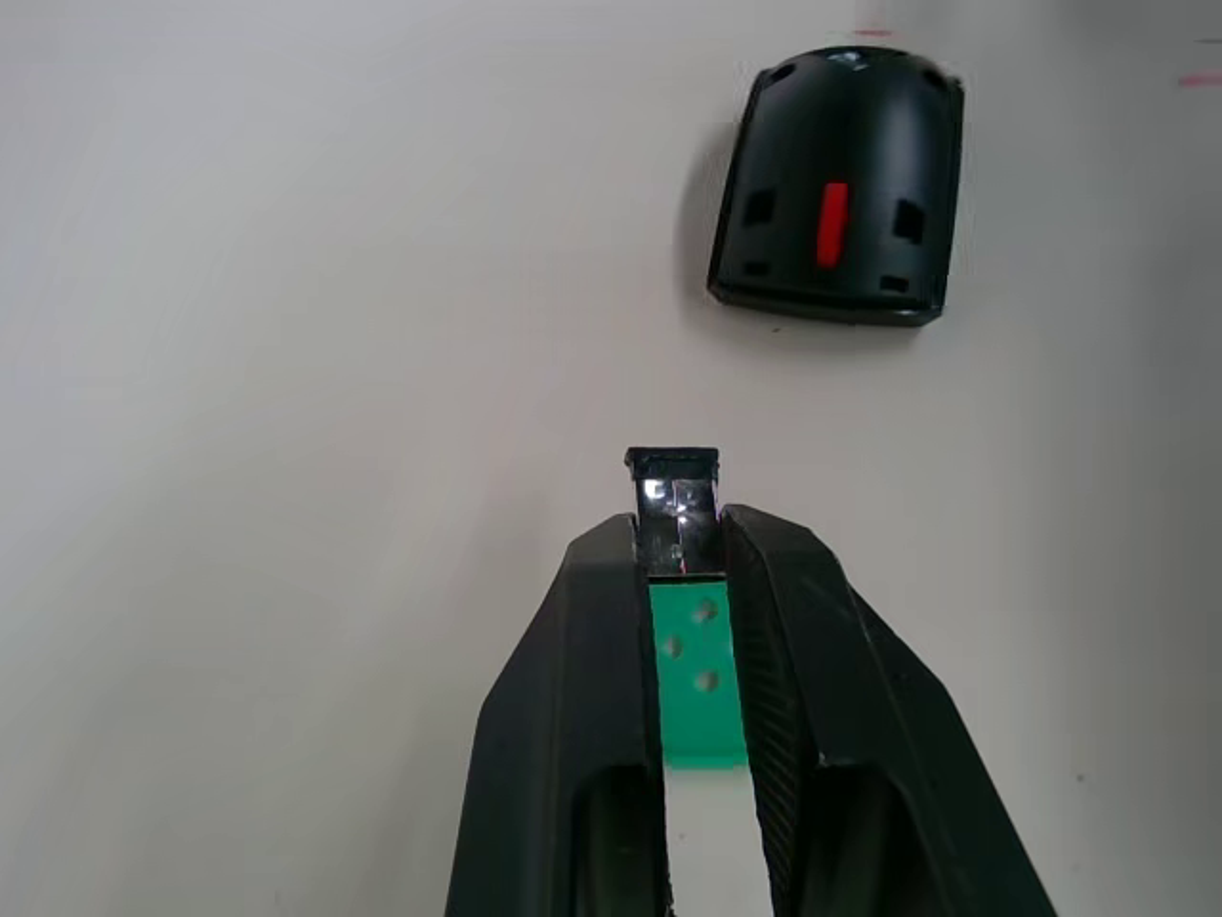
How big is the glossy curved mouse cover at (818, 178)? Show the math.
Physical size ≈ 5.7 cm
Edges: (732, 166), (955, 198)
Size in pixels = √((955 − 732)² + (198 − 166)²) = 225 px
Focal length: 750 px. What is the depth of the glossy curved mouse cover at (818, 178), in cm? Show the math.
Distance = focal length × physical size / size in pixels = 750 × 5.7 / 225 = 19.0 cm
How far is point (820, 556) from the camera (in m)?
0.078
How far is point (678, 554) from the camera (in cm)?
9.6
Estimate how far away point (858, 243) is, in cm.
17.8
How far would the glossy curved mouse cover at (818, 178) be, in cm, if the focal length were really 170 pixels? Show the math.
Distance = focal length × physical size / size in pixels = 170 × 5.7 / 225 = 4.3 cm
